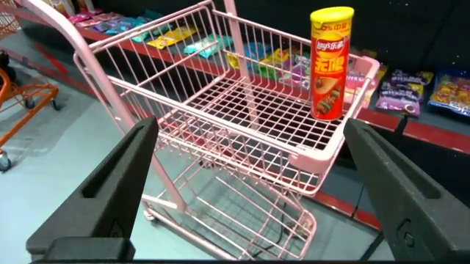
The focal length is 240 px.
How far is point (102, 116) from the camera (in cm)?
161.2
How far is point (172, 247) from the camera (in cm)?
93.7
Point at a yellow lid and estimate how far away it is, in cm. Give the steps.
Location: (328, 15)
Endpoints: (311, 17), (353, 11)
Apparent size = √((353 − 311)² + (17 − 11)²) = 42 px
Physical size ≈ 6.6 cm
Distance from the camera = focal length × physical size ÷ apparent size = 240 × 6.6 ÷ 42 = 37.7 cm
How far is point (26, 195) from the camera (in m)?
1.234
